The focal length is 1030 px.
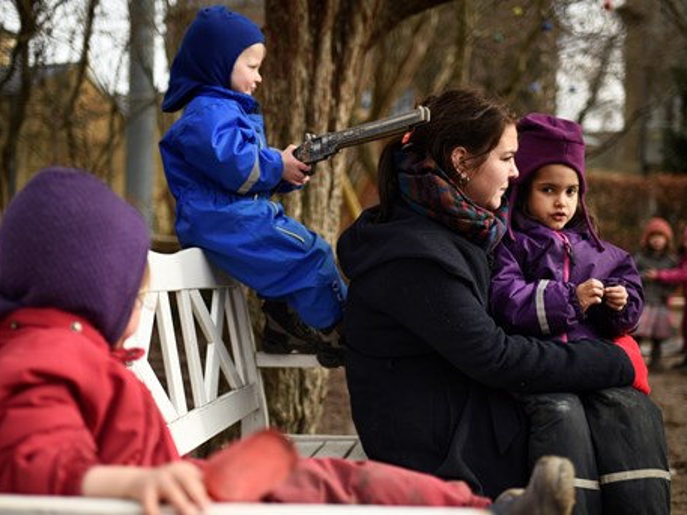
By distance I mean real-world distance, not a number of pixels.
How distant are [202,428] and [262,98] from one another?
1.91m

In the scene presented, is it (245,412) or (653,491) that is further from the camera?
(245,412)

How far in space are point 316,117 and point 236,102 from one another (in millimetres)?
1040

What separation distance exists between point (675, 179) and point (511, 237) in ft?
49.0

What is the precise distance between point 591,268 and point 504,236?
10.8 inches

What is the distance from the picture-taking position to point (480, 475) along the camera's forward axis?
2465mm

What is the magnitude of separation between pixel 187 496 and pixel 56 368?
37cm

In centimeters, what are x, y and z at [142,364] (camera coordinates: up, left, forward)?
(-27, 50, 258)

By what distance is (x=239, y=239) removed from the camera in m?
3.14

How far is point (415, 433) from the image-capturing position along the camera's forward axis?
2529 millimetres

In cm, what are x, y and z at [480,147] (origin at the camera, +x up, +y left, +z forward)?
(30, -37, 276)

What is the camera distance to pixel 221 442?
163 inches

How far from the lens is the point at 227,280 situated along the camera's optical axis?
3296mm

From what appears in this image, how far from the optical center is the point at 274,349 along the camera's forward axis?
3467 millimetres

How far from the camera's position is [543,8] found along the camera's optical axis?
1022 cm

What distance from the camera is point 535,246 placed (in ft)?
9.76

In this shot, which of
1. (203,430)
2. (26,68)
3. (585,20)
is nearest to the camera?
(203,430)

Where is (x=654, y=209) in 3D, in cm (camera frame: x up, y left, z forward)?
(81, -524, 1711)

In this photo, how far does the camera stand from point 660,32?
20603mm

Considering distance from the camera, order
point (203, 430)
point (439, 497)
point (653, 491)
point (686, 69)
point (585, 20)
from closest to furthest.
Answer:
1. point (439, 497)
2. point (653, 491)
3. point (203, 430)
4. point (585, 20)
5. point (686, 69)

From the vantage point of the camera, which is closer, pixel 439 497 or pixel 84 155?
pixel 439 497

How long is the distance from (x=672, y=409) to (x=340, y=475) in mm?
6095

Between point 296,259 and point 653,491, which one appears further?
point 296,259
